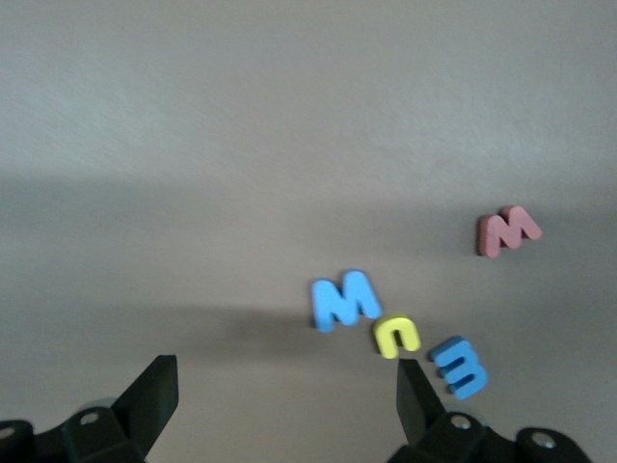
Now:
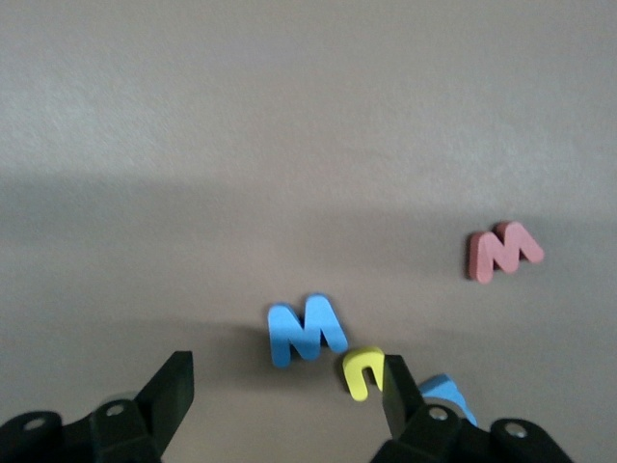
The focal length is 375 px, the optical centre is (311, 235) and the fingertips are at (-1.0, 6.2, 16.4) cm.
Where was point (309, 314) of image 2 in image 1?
[348, 287]
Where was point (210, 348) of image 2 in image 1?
[248, 322]
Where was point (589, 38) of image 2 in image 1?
[579, 50]
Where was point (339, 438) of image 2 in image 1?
[372, 391]
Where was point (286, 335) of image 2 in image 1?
[329, 304]
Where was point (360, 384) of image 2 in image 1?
[389, 345]
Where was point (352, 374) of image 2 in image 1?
[383, 337]
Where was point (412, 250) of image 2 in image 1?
[431, 231]
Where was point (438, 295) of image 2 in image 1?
[453, 269]
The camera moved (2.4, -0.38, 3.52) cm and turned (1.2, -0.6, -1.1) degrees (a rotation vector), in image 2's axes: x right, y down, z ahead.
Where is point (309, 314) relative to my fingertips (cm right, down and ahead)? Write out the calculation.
In image 1: (348, 287)
Lens distortion: small
Without the rotation = (348, 287) rotated by (-1.2, 0.6, 1.1) degrees = (351, 296)
Disparity in x = 351 − 309 = 42 px
Pixels from centre = 351 − 311 = 40 px
Depth = (focal length × move right − pixels from centre × move ahead) / disparity = (375 × 2.4 − 40 × 3.52) / 42 = (900 − 140.8) / 42 = 759.2 / 42 = 18.1 cm
Right of the camera = (x − centre x) × depth / focal length = (309 − 311) × 18.1 / 375 = -0.1 cm
Down from the camera = (y − centre y) × depth / focal length = (314 − 235) × 18.1 / 375 = 3.8 cm
Offset = (right, down, depth) − fingertips = (-0.1, 3.8, 18.1) − (-1.0, 6.2, 16.4) = (0.9, -2.4, 1.7) cm
Between the fingers? no
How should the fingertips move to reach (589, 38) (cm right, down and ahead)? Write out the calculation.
In image 1: (579, 50)
Lens distortion: small
Without the rotation = (579, 50) rotated by (-1.2, 0.6, 1.1) degrees = (586, 63)
Disparity in y = 63 − 38 = 25 px
Pixels from centre = 63 − 235 = -172 px
Depth = (focal length × move down − pixels from centre × move ahead) / disparity = (375 × (-0.38) − (-172) × 3.52) / 25 = (-142.5 − (-605.44)) / 25 = 462.94 / 25 = 18.5 cm
Right of the camera = (x − centre x) × depth / focal length = (589 − 311) × 18.5 / 375 = 13.7 cm
Down from the camera = (y − centre y) × depth / focal length = (38 − 235) × 18.5 / 375 = -9.7 cm
Offset = (right, down, depth) − fingertips = (13.7, -9.7, 18.5) − (-1.0, 6.2, 16.4) = (14.7, -15.9, 2.1) cm
Between the fingers? no
